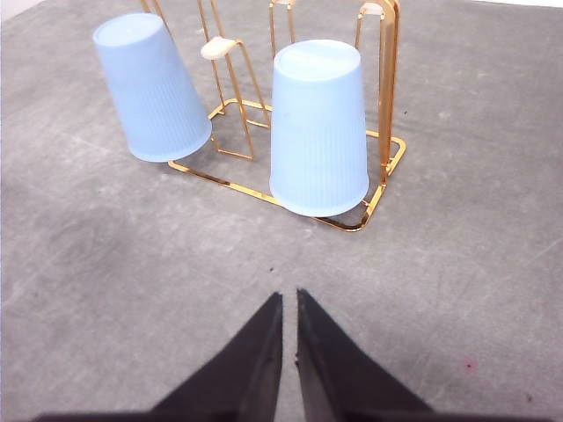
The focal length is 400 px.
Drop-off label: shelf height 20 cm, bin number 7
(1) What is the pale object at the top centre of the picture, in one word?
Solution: Cup
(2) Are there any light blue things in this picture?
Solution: Yes, there are.
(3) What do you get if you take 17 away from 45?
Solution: It's 28.
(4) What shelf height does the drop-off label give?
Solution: The label gives a shelf height of 20 cm.
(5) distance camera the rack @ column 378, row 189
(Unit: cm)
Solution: Roughly 36.9cm.
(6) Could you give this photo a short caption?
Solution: Upside-down cups on a wire rack
